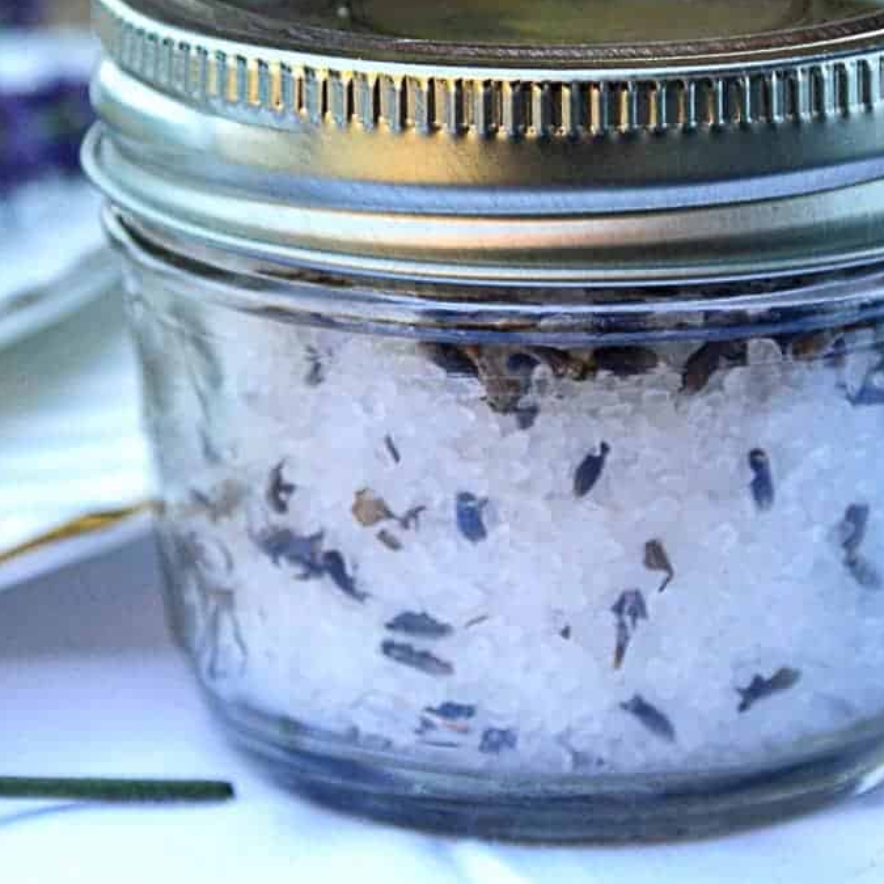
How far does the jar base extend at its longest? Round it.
5 cm.
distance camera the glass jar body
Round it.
24 cm.
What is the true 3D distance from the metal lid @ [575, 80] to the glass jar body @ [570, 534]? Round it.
3 cm.
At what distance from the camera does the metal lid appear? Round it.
23 cm.
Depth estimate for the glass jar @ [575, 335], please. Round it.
24 cm.
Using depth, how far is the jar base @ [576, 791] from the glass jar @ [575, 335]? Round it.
4 cm.
